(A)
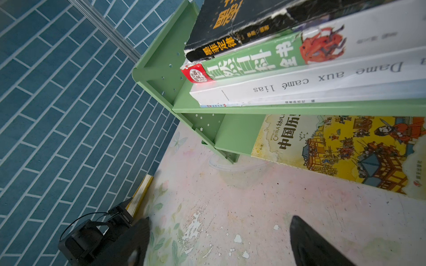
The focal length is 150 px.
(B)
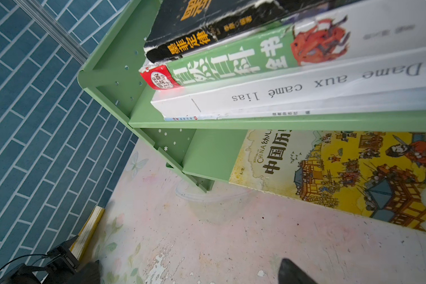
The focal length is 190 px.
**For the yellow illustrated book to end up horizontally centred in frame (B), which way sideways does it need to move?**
Left

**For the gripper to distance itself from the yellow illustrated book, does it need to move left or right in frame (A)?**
Left

